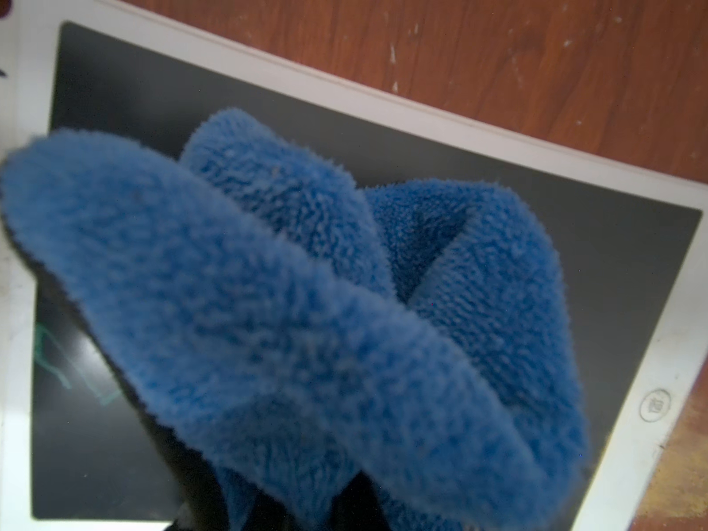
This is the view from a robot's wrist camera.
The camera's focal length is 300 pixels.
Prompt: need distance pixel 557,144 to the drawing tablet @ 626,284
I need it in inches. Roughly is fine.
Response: 2

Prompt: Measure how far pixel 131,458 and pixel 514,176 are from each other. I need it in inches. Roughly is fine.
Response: 6

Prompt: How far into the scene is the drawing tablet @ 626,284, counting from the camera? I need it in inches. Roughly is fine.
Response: 5

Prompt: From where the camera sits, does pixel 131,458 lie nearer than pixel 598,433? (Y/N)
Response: Y

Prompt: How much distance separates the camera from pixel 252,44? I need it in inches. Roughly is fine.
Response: 3

